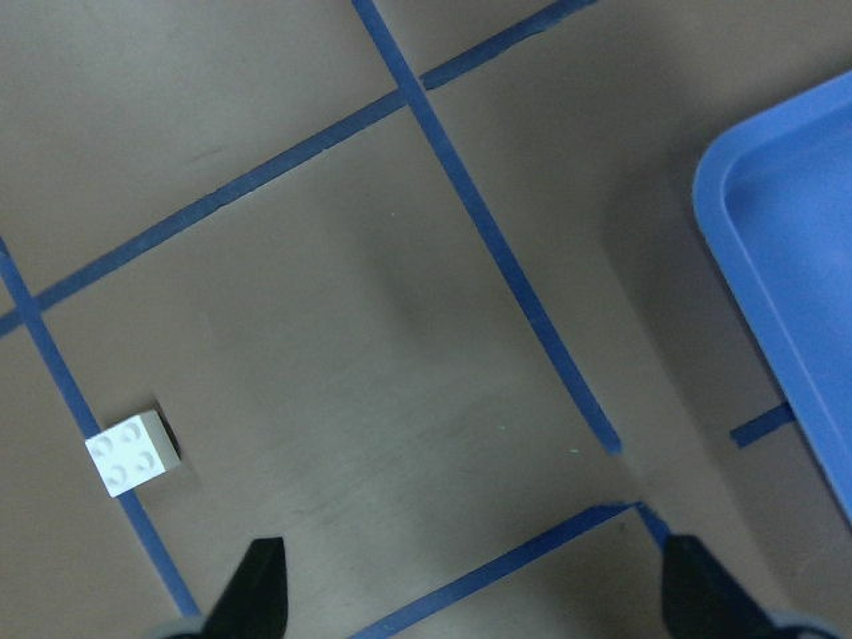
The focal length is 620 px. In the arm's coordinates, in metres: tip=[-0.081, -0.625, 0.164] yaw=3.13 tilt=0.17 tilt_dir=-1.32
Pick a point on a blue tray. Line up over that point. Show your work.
Blue tray: at (774, 180)
Going straight down, the gripper lands at: (470, 445)
Gap right in the picture ≈ 0.159 m
Gap up in the picture ≈ 0.134 m
Picture right, in the arm's axes = (cos(yaw), sin(yaw)) = (cos(3.13), sin(3.13)) = (-1.000, 0.012)
Picture up, in the arm's axes = (-sin(yaw), cos(yaw)) = (-0.012, -1.000)
Move = gap right × picture right + gap up × picture up = 0.159 × (-1.000, 0.012) + 0.134 × (-0.012, -1.000) = (-0.161, -0.132) m
New position = tip + move = (-0.081, -0.625) + (-0.161, -0.132) = (-0.242, -0.757) m
Length of the move = √((-0.161)² + (-0.132)²) = 0.208 m
Already lined up (within 0.02 m)? 0.208 ≥ 0.02, so no
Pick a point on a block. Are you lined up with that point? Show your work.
Block: at (135, 451)
Going straight down, the gripper lands at: (470, 445)
Gap right in the picture ≈ -0.174 m
Gap up in the picture ≈ 0.002 m
Picture right, in the arm's axes = (cos(yaw), sin(yaw)) = (cos(3.13), sin(3.13)) = (-1.000, 0.012)
Picture up, in the arm's axes = (-sin(yaw), cos(yaw)) = (-0.012, -1.000)
Move = gap right × picture right + gap up × picture up = -0.174 × (-1.000, 0.012) + 0.002 × (-0.012, -1.000) = (0.174, -0.004) m
New position = tip + move = (-0.081, -0.625) + (0.174, -0.004) = (0.093, -0.629) m
Length of the move = √(0.174² + (-0.004)²) = 0.174 m
Lined up (within 0.02 m)? 0.174 ≥ 0.02, so no
